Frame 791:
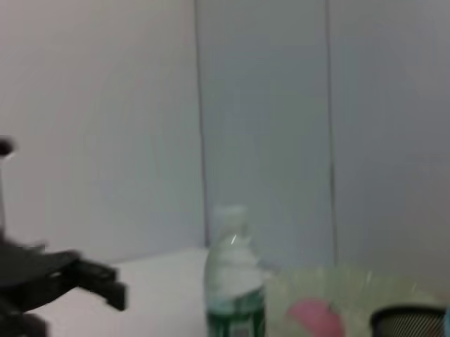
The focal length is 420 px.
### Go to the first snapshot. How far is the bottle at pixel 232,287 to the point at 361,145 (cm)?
29.7 cm.

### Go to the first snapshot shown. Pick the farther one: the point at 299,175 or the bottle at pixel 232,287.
The point at 299,175.

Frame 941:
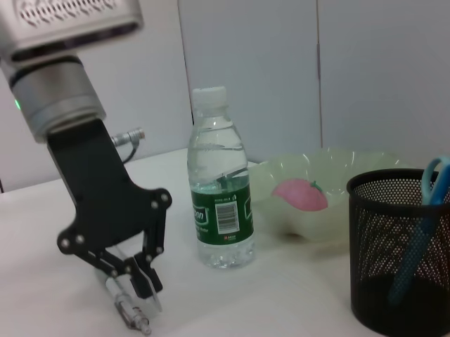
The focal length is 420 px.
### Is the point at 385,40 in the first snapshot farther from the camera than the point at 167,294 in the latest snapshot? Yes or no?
Yes.

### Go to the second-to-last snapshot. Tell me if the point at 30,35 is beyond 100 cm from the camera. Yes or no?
No.

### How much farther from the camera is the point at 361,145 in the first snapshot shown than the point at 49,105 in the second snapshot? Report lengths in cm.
29.7 cm.

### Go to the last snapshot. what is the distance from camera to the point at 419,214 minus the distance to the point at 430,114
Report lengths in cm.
-21.3 cm.

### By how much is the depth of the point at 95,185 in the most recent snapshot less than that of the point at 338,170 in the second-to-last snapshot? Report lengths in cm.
32.0 cm.

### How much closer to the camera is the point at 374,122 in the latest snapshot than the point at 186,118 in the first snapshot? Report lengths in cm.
38.9 cm.

